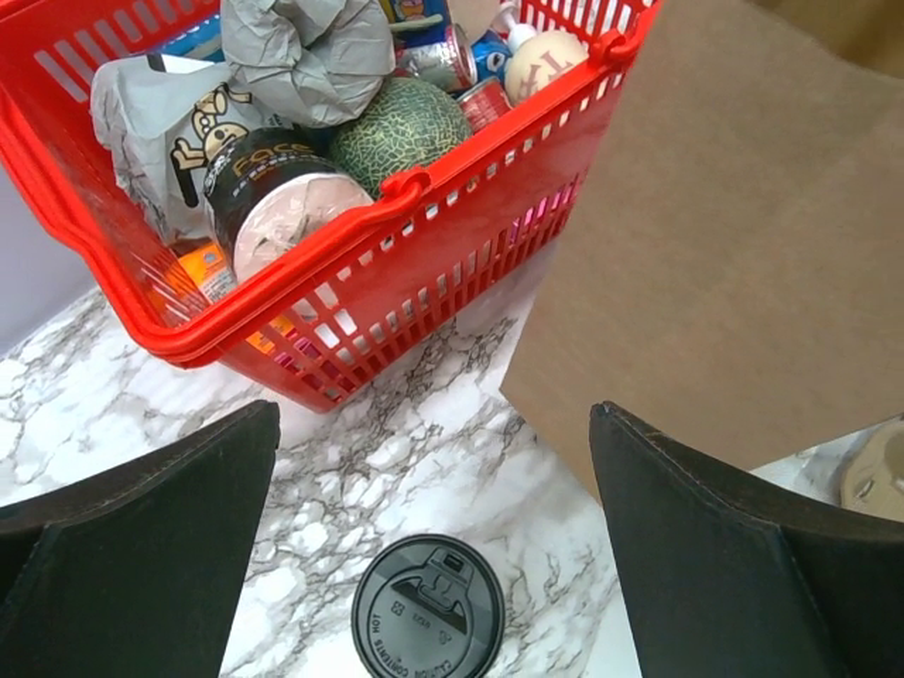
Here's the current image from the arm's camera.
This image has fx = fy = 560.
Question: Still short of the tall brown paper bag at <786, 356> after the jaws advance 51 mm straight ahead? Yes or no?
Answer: no

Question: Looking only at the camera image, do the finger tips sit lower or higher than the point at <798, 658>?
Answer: higher

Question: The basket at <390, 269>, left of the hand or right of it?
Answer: left

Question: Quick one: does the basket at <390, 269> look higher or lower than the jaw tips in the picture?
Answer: higher

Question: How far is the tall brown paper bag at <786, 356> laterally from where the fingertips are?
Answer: right 117 mm

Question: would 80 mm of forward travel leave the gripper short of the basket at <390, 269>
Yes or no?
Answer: yes

